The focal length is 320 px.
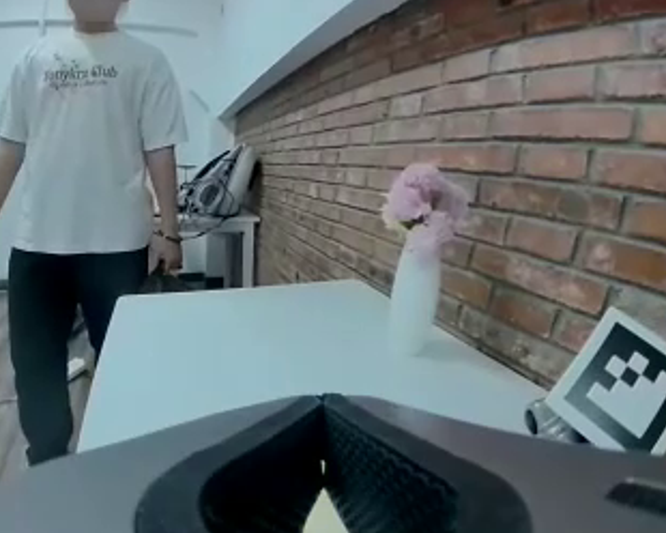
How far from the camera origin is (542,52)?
1.292ft

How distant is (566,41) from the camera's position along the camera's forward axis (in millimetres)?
357

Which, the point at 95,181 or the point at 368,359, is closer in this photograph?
the point at 368,359

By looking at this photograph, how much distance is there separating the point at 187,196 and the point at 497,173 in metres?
1.49

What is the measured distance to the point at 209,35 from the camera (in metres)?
2.11

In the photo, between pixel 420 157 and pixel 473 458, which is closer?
pixel 473 458

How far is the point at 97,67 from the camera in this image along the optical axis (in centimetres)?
60.1

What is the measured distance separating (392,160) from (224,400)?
0.63m

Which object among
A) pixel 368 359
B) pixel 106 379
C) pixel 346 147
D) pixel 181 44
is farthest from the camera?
pixel 181 44

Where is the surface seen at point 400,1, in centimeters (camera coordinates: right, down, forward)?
(15.5, -58.9, 58.5)

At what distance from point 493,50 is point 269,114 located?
1.35 meters

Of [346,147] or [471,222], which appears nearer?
[471,222]

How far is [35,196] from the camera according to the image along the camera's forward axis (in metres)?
0.62

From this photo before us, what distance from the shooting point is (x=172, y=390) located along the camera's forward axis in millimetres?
379

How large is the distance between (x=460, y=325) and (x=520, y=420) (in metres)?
0.24

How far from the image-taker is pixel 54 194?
635 mm

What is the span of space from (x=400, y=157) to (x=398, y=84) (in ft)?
0.60

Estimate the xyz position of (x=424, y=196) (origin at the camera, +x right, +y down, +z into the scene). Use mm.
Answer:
(124, -94, 424)

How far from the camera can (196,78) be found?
218.1 centimetres

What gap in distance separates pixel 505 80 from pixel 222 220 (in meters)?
1.46

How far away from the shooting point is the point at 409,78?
0.67 m

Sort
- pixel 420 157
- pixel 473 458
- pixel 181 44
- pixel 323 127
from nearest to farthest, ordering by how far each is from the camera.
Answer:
pixel 473 458
pixel 420 157
pixel 323 127
pixel 181 44

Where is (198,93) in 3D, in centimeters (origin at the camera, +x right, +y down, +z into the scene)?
(-105.3, -135.3, 222.3)
